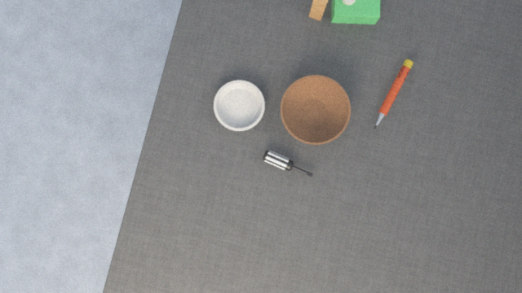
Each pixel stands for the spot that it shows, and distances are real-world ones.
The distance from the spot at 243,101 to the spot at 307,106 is 10.7 centimetres.
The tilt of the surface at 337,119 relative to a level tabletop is 44 degrees.
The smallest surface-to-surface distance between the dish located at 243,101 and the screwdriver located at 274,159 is 4.4 centimetres.
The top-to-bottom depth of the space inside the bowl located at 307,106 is 3.4 centimetres.
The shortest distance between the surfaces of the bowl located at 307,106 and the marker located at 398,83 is 5.3 centimetres.
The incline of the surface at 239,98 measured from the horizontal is 0 degrees.
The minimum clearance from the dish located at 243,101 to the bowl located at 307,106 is 3.0 centimetres.
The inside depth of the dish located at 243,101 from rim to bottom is 1.4 centimetres.
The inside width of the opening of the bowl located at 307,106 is 10.6 centimetres.
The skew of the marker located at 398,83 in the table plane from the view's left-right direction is 62 degrees.
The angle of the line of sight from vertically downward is 4 degrees.
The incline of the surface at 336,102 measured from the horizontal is 43 degrees.
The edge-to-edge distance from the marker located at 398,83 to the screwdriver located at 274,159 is 12.5 centimetres.
